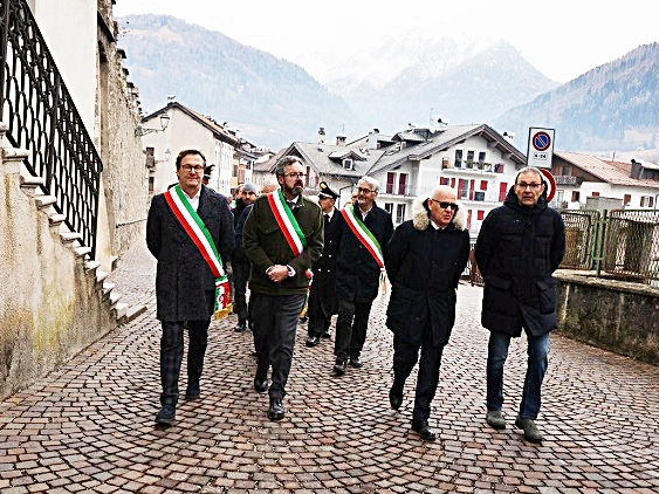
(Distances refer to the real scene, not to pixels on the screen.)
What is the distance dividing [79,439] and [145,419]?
23.4 inches

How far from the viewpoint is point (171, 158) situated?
57066mm

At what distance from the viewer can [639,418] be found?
6102 mm

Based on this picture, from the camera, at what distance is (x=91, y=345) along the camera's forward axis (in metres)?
7.30

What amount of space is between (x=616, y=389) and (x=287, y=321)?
387cm

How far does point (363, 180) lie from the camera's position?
24.0 ft

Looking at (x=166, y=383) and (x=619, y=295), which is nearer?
(x=166, y=383)

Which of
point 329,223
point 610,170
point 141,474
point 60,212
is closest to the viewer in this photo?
point 141,474

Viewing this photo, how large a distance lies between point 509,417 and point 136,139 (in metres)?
21.7

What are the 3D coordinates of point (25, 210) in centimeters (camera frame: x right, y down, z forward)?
(-251, -30, 554)

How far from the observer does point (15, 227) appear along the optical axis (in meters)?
5.38

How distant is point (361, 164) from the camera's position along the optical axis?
60700 mm

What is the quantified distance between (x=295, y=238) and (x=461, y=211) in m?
1.38

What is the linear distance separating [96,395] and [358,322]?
112 inches

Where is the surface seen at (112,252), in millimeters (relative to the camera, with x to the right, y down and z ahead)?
(-5079, 123, 15743)

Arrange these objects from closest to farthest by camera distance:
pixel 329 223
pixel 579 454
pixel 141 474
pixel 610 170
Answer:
pixel 141 474 → pixel 579 454 → pixel 329 223 → pixel 610 170

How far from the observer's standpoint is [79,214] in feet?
24.8

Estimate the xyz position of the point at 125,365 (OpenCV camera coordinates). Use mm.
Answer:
(-2017, 1176, 6647)

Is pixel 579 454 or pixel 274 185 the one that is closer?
pixel 579 454

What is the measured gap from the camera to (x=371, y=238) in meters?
7.21

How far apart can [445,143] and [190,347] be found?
51500 mm

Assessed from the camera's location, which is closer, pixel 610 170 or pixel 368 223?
pixel 368 223

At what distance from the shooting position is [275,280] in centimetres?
539
